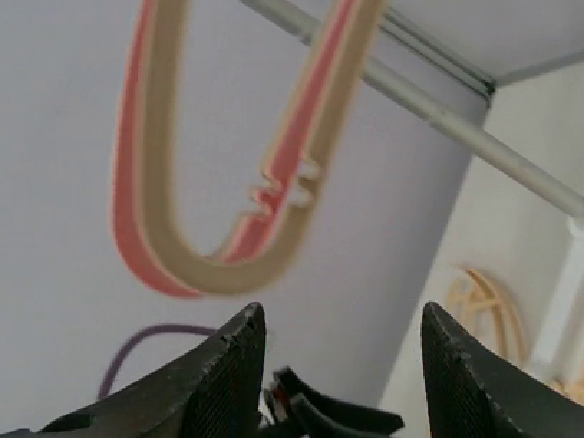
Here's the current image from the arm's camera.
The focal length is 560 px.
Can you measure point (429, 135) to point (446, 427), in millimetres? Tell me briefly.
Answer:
In the real scene, point (429, 135) and point (446, 427) are separated by 860 millimeters, point to point.
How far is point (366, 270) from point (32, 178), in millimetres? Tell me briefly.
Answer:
Going straight from point (366, 270) to point (32, 178) covers 484 millimeters.
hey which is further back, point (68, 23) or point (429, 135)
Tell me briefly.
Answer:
Out of point (68, 23) and point (429, 135), the one further from the camera is point (429, 135).
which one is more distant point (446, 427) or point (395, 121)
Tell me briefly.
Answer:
Of point (446, 427) and point (395, 121), the more remote from the camera is point (395, 121).
